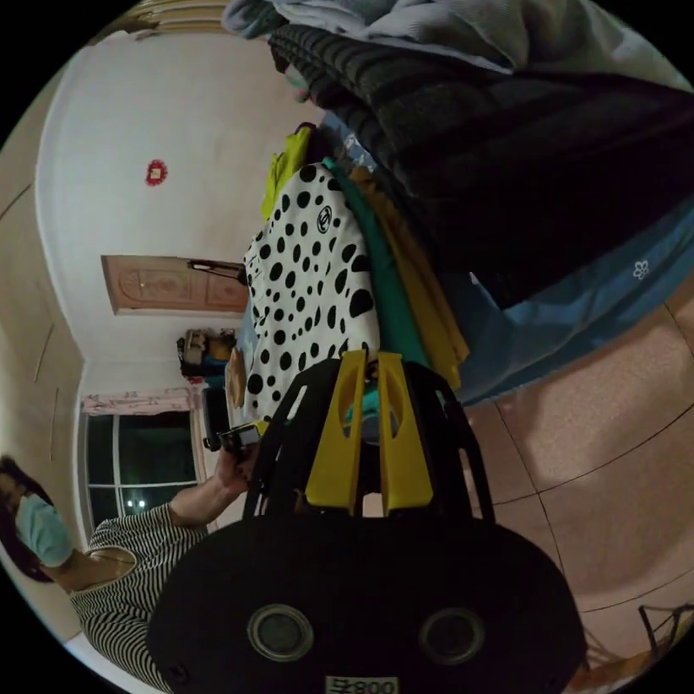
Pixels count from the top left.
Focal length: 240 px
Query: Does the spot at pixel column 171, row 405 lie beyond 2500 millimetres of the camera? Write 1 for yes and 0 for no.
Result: 1
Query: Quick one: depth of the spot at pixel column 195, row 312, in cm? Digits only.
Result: 339.5
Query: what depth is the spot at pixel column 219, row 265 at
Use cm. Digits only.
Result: 288.0
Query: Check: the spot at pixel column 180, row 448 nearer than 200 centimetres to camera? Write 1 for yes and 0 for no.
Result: 0
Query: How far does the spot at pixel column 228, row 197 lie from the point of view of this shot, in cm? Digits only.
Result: 214.3
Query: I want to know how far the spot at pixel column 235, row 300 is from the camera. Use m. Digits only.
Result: 3.506
